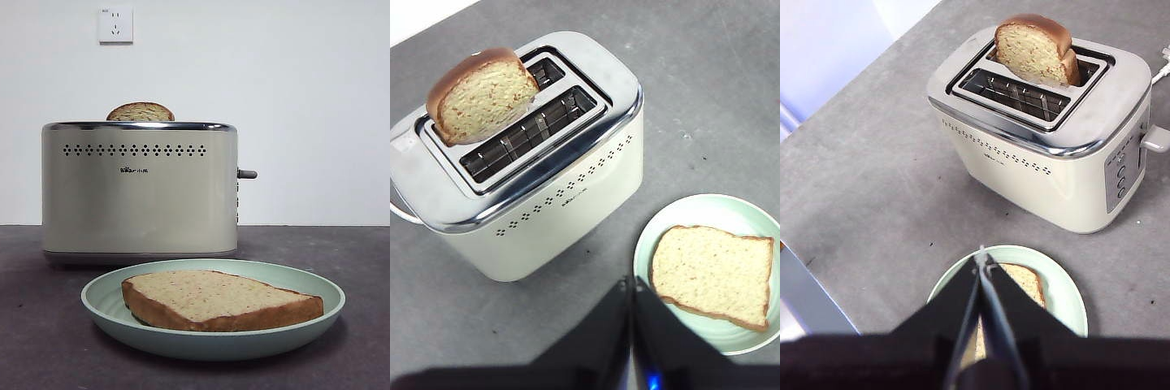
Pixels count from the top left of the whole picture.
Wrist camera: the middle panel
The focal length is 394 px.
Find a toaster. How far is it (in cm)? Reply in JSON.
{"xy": [546, 173], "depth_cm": 35.7}
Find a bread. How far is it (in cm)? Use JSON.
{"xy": [716, 273], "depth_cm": 48.9}
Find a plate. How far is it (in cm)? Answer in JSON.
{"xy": [719, 204], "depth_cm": 52.9}
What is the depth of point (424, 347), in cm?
47.5
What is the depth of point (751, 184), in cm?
55.6
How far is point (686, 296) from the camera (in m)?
0.476
